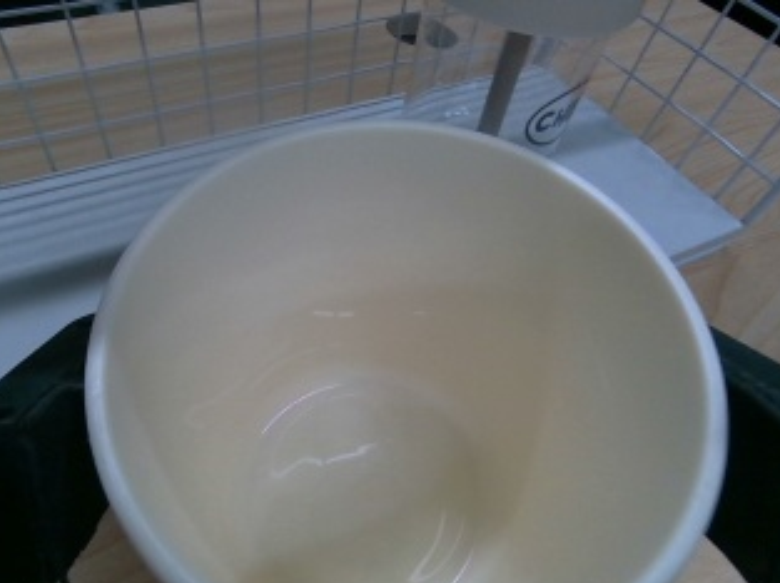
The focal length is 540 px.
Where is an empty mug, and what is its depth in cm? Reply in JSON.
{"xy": [407, 374], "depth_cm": 12.9}
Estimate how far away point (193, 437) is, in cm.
9.5
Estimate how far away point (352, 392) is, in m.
0.129
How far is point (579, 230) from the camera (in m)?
0.089
